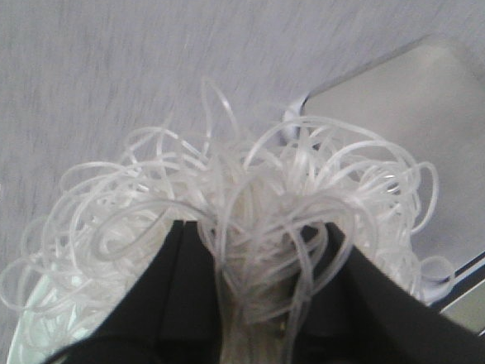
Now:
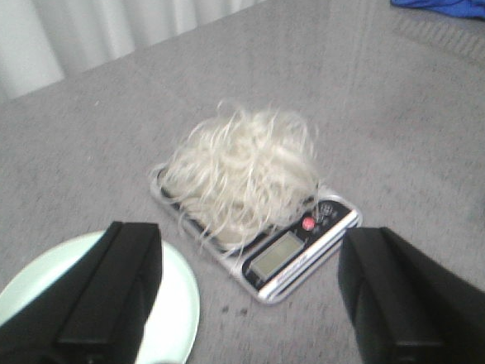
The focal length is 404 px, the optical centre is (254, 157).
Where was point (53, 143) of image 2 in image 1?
[132, 13]
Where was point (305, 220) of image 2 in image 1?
out of view
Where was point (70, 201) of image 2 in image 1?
[155, 115]
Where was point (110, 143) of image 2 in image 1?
[214, 30]
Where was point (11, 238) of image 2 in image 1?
[67, 159]
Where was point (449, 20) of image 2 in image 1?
out of view
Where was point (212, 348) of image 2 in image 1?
out of view
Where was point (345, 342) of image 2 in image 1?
out of view
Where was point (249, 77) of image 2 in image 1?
out of view
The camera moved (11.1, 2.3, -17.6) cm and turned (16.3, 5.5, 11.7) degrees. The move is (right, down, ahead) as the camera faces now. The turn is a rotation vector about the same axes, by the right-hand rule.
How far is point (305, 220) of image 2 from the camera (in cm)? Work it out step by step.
Match in image 1: out of view, so can't triangulate
Estimated depth ~ 42.4 cm
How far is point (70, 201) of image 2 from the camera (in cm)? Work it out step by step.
Match in image 1: (155, 115)
Lens distortion: small
Without the rotation = (155, 115) rotated by (-16.3, -5.5, -11.7) degrees = (116, 257)
Parallax in y = 257 - 201 = 56 px
Pixels from centre = 257 - 157 = 100 px
Depth = (focal length * move down - pixels from centre * move ahead) / parallax = (404 * 2.3 - 100 * (-17.6)) / 56 = (929.2 - (-1760)) / 56 = 2689.2 / 56 = 48.0 cm
